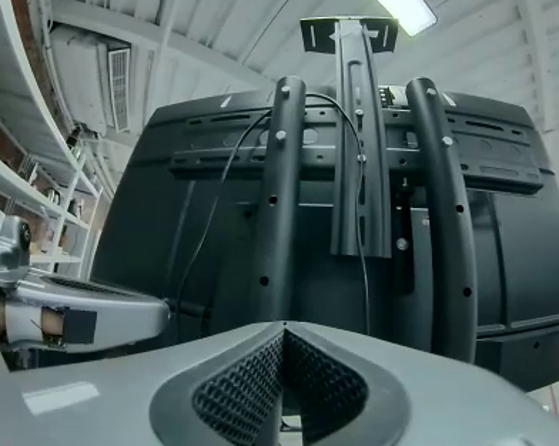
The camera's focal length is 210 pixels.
> The surface at (x=253, y=160) vs the posts at (x=284, y=200): how much deeper into the scene is the first? Round it.
8 cm
> Looking at this photo, is the surface at (x=298, y=281) or the surface at (x=465, y=274) farther from where the picture was taken?
The surface at (x=298, y=281)
> Which one's further back, the surface at (x=371, y=131) or the surface at (x=290, y=251)?
The surface at (x=371, y=131)
> Which has more distance from the camera: the surface at (x=280, y=254) or the surface at (x=171, y=331)?
The surface at (x=171, y=331)
